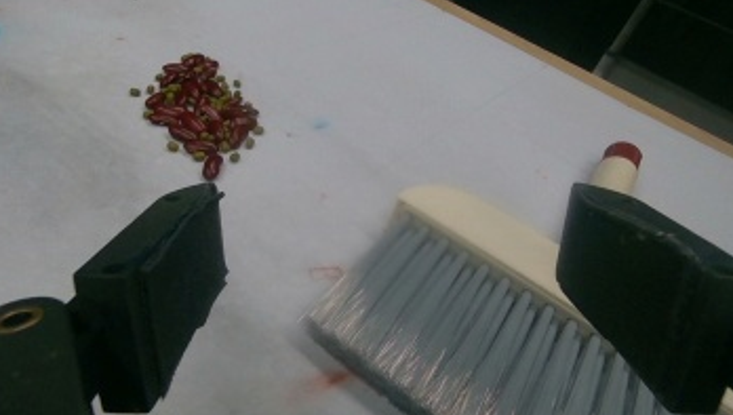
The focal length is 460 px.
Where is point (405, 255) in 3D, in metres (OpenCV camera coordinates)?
(0.016, 0.020, 0.191)

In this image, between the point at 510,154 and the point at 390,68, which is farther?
the point at 390,68

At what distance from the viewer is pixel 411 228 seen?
0.655 ft

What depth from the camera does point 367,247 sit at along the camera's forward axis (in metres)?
0.204

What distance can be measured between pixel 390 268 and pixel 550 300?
0.064 m

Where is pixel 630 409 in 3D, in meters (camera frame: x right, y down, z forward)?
(0.096, 0.074, 0.170)

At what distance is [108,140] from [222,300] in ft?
0.340

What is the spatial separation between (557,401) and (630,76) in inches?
64.18

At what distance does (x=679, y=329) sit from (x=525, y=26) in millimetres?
1940

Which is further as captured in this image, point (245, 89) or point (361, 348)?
point (245, 89)

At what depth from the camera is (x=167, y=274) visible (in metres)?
0.072

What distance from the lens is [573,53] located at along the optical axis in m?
1.646

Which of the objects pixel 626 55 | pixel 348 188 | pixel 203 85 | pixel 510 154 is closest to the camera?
pixel 348 188

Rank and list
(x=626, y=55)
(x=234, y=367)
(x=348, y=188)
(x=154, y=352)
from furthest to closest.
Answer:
1. (x=626, y=55)
2. (x=348, y=188)
3. (x=234, y=367)
4. (x=154, y=352)

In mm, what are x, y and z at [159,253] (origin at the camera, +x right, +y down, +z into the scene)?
(-32, 7, 70)

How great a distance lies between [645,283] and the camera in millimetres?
75

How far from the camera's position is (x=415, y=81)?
0.335m

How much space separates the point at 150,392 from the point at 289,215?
0.141m

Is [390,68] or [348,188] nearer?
[348,188]

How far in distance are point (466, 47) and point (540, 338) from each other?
0.992ft

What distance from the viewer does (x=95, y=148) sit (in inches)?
8.02

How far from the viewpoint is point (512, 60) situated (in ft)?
1.354

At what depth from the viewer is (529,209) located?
257 millimetres
